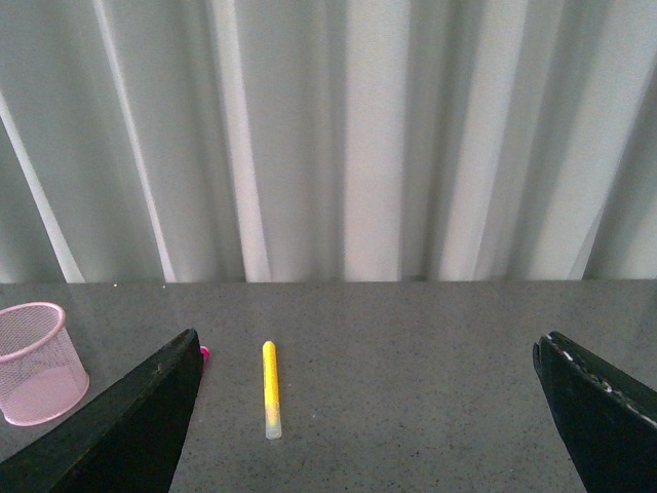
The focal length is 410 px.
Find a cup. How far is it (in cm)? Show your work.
Pixel: (38, 362)
Edge pixels: (44, 302), (44, 422)
Size in pixels = 422 - 302 = 120 px
Actual size ≈ 12.5 cm
Depth = focal length * actual size / size in pixels = 410 * 12.5 / 120 = 42.7 cm
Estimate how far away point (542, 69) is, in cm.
54.0
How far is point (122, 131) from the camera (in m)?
0.581
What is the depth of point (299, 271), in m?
0.695
